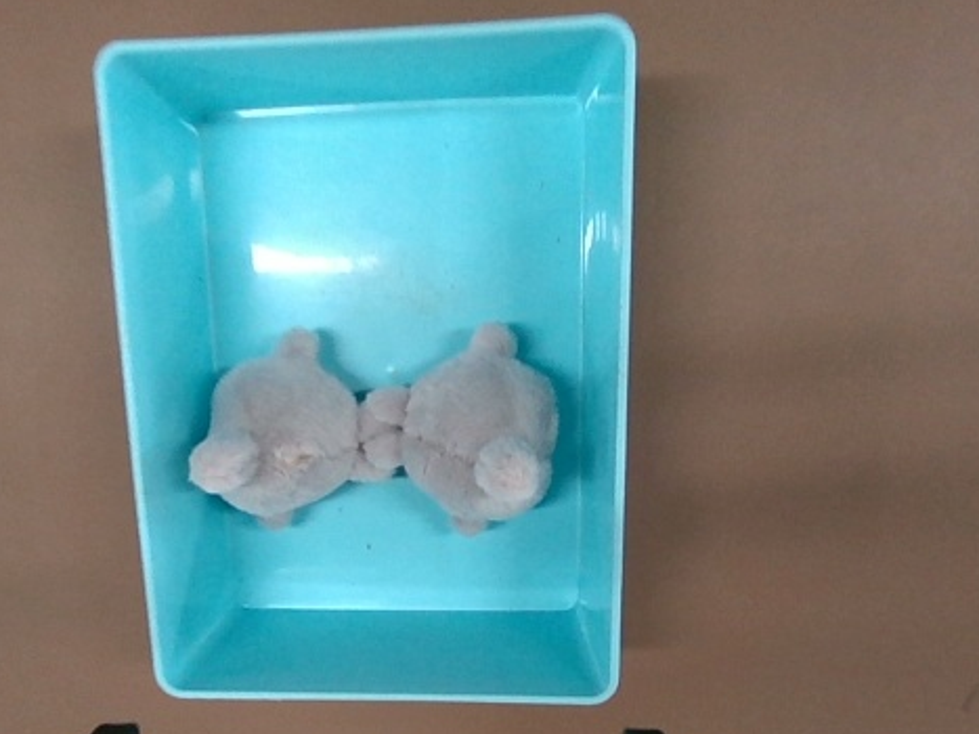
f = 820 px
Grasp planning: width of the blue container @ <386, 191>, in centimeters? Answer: 24.4 centimeters
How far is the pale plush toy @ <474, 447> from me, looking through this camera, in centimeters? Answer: 41.5 centimeters
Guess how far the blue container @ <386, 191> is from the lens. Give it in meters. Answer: 0.464 meters
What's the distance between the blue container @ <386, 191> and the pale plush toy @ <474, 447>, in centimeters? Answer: 16.3 centimeters
